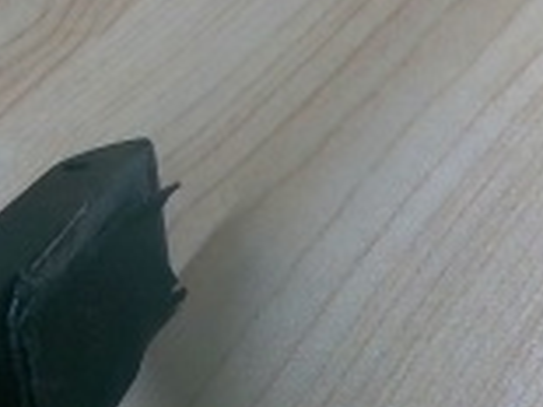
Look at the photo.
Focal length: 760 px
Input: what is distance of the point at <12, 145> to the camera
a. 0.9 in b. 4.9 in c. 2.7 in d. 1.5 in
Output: b
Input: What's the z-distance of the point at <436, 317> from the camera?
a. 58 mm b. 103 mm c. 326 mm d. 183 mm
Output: b
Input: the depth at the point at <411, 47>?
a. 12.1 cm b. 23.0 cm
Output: a
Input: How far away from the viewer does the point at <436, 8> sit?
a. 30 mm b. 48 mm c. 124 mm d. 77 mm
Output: c
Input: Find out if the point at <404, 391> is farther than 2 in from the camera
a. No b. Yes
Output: b
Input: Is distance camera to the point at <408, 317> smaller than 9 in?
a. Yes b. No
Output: a
